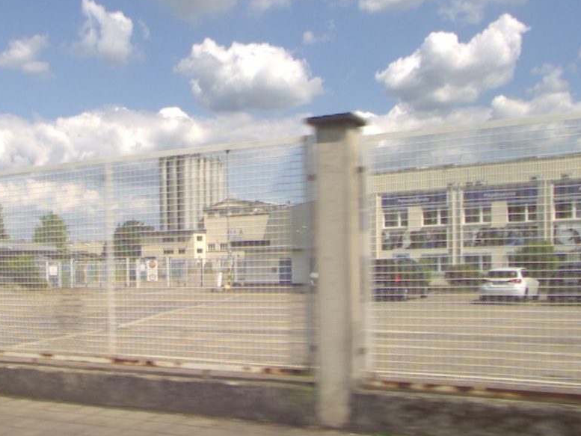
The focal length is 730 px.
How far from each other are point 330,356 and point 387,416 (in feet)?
2.02

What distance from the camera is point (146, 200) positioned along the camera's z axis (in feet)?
21.9

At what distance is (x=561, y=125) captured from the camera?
18.0ft

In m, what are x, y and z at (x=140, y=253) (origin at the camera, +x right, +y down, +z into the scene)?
(-1.39, 0.31, 6.73)

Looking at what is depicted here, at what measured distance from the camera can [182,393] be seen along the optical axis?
635 cm

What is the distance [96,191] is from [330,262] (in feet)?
8.22

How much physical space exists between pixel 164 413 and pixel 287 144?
2517mm

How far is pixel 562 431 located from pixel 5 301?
207 inches

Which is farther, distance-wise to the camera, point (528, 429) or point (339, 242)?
point (339, 242)

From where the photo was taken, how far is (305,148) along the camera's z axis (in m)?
6.12

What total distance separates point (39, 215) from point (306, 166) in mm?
2918

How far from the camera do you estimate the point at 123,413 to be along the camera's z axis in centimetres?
647

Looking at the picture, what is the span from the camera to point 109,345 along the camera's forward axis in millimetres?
6797

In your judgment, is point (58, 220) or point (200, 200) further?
point (58, 220)

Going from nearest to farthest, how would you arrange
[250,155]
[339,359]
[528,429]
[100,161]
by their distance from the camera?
[528,429]
[339,359]
[250,155]
[100,161]

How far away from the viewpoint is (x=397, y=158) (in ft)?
19.3

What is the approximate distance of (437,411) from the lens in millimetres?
5497

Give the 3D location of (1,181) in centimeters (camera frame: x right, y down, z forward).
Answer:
(-300, -39, 735)

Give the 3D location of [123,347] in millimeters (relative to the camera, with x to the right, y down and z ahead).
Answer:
(-1571, 1158, 6681)

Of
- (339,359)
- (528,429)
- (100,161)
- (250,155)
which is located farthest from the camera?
(100,161)

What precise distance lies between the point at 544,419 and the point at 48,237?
15.5 feet

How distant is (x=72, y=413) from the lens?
257 inches

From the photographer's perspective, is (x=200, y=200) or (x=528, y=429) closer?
(x=528, y=429)
